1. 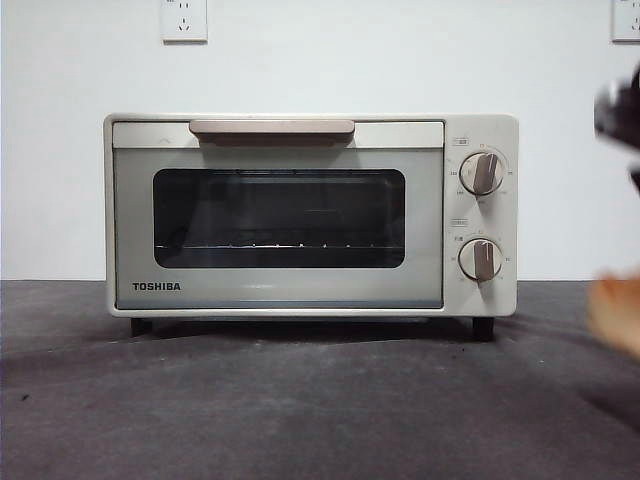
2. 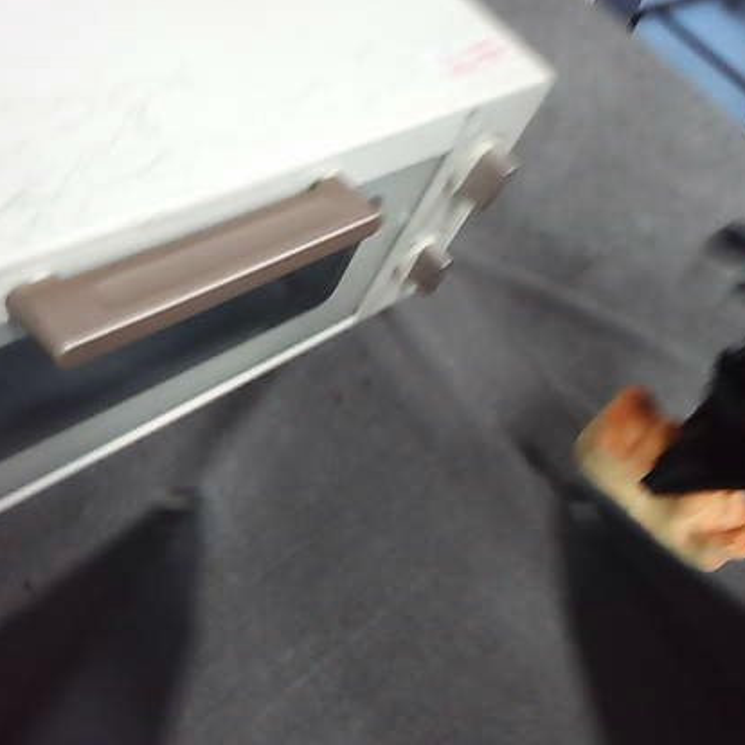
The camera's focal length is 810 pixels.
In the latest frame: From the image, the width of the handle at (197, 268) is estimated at 0.026 m.
